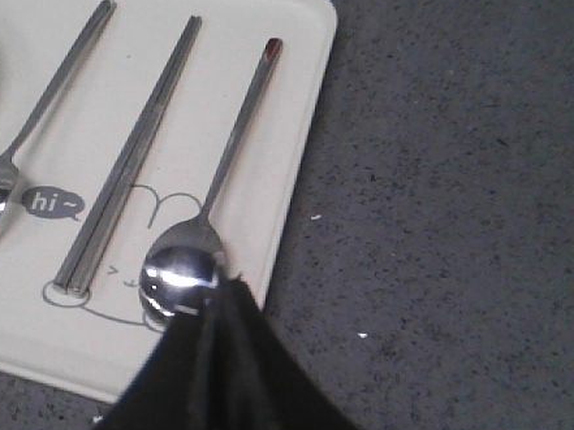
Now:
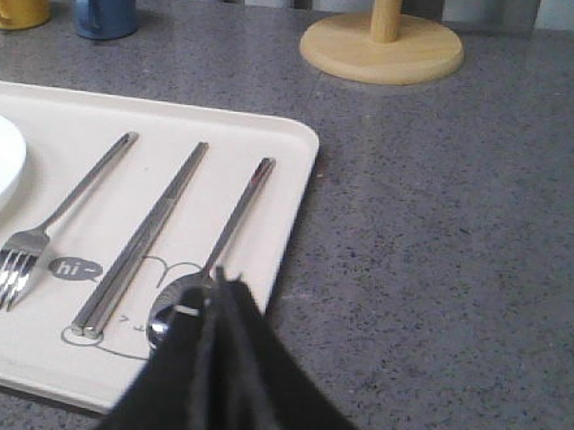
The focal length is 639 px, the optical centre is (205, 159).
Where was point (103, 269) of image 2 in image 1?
[85, 204]
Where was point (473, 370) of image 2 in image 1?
[502, 332]
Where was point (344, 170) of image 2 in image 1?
[364, 54]
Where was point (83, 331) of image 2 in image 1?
[67, 290]
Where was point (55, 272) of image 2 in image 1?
[29, 207]
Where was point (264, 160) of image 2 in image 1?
[271, 42]
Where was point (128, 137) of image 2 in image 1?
[104, 7]
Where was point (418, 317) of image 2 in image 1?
[444, 262]
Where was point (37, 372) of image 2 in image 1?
[19, 341]
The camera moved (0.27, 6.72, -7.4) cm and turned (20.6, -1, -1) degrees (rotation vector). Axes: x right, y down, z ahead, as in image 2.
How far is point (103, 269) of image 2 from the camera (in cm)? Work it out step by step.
Match in image 1: (85, 204)
Lens distortion: small
Corrected for the turn = (85, 204) rotated by (-20.6, 1, 1) degrees = (83, 449)
Shift in y = 449 - 269 = 180 px
Pixels from centre = 449 - 159 = 290 px
Depth = (focal length · move down - pixels from centre · move ahead) / shift = (639 · 6.72 - 290 · (-7.4)) / 180 = (4294.08 - (-2146)) / 180 = 6440.08 / 180 = 35.8 cm
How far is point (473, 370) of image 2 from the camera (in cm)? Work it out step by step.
Match in image 1: (502, 332)
Lens distortion: small
Corrected for the turn = (502, 332) rotated by (-20.6, 1, 1) degrees = (569, 629)
Shift in y = 629 - 370 = 259 px
Pixels from centre = 629 - 159 = 470 px
Depth = (focal length · move down - pixels from centre · move ahead) / shift = (639 · 6.72 - 470 · (-7.4)) / 259 = (4294.08 - (-3478)) / 259 = 7772.08 / 259 = 30.0 cm
